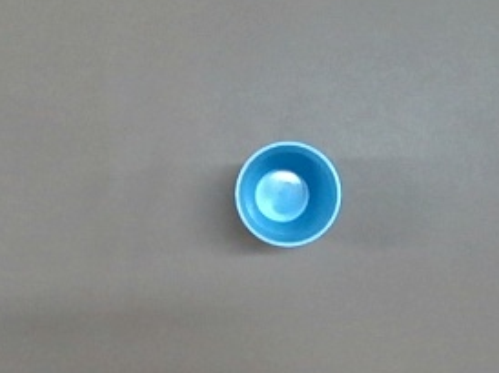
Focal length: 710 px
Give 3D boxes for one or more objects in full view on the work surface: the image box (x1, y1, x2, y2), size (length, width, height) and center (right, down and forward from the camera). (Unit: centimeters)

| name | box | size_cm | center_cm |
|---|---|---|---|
| blue cup | [235, 142, 341, 247] | [8.7, 8.3, 4.6] | [3.1, 0.8, 61.4] |

